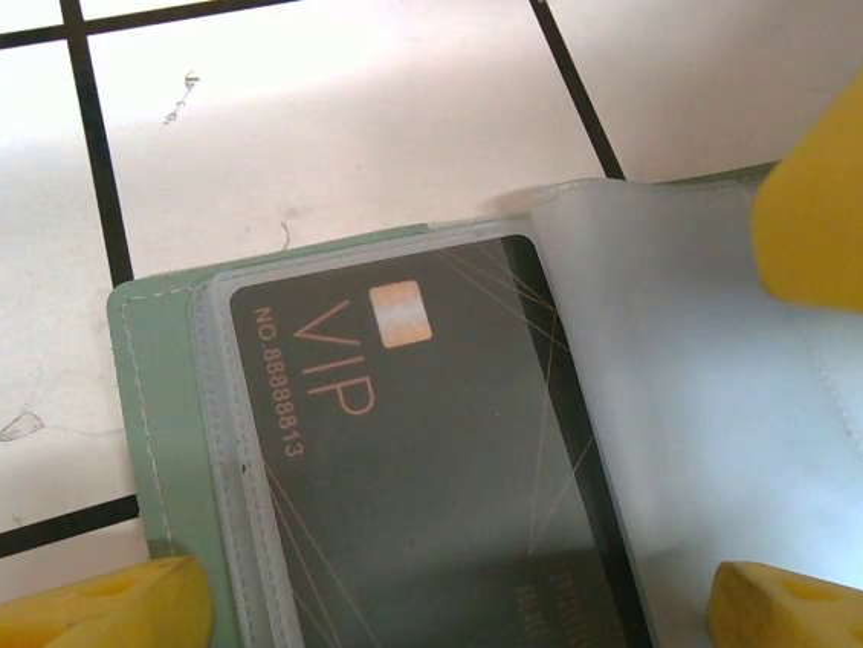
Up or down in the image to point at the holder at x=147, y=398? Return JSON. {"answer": "up"}
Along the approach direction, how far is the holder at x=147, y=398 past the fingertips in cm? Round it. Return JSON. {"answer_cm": 2}
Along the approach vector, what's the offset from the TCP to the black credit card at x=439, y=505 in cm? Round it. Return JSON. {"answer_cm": 1}
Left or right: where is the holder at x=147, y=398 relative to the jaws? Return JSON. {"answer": "left"}
